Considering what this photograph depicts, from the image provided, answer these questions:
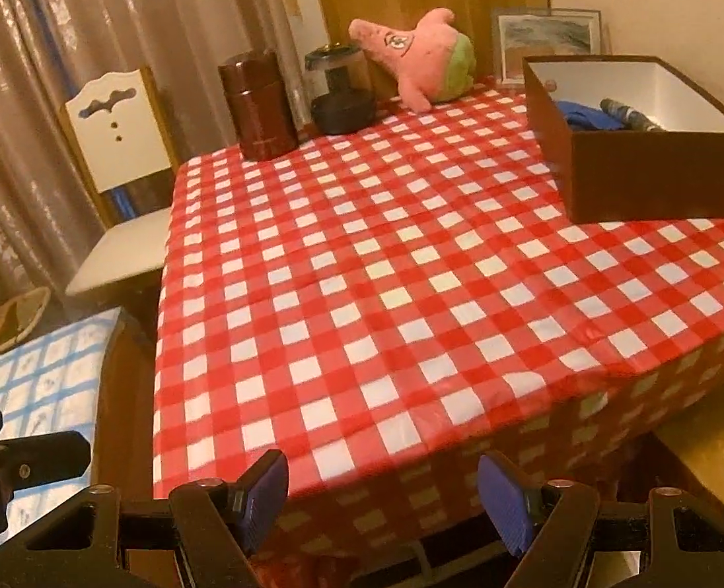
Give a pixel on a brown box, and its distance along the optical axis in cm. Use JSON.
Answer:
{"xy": [643, 150], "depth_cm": 46.0}

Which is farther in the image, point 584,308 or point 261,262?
point 261,262

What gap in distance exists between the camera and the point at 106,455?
844 millimetres

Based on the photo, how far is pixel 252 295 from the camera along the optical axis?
558 mm

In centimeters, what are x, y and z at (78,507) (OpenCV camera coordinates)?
(-5.3, 3.8, 7.4)

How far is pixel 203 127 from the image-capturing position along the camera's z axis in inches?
67.52

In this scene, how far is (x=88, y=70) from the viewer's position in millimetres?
1432

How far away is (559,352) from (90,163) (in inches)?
66.45

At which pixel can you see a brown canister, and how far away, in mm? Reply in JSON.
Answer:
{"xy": [259, 104], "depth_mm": 809}

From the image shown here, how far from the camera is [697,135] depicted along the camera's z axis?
0.43 meters

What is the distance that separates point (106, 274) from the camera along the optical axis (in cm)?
139.8

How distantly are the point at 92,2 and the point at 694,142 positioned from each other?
5.907 ft

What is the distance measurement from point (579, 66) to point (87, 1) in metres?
1.59

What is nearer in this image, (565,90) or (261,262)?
(261,262)

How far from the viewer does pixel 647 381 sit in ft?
1.23

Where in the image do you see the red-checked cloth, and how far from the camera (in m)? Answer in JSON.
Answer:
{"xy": [451, 282], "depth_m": 0.506}

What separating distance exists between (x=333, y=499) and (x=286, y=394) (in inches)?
4.16

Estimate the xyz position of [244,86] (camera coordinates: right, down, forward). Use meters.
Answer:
(-0.203, -0.361, 0.785)

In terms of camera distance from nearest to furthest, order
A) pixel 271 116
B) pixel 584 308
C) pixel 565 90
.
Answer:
pixel 584 308 → pixel 565 90 → pixel 271 116

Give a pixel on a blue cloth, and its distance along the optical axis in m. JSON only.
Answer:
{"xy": [583, 117], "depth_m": 0.613}

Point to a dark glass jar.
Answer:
(342, 94)

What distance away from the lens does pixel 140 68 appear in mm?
1367

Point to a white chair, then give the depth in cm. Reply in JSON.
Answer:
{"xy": [121, 177], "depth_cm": 158.1}
